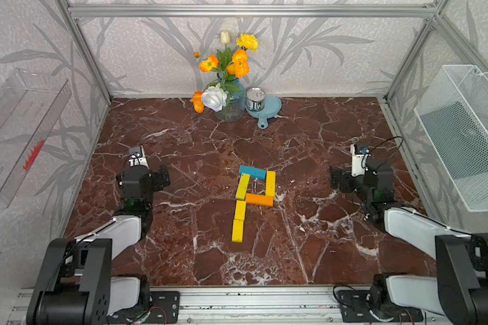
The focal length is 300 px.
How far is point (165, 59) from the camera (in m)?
1.137
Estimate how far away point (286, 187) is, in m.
0.973
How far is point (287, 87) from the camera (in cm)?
124.4
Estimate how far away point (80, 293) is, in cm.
43.0
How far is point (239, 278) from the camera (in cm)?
80.0
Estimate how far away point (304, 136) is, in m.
1.111
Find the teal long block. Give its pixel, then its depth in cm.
(256, 172), 99.3 cm
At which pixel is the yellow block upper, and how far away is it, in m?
(242, 187), 0.959 m
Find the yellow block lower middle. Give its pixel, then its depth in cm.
(240, 204), 92.1 cm
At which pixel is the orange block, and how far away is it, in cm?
(251, 198), 93.8 cm
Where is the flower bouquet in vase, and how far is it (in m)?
(225, 95), 0.849 m
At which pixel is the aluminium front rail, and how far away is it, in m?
(222, 309), 0.762 m
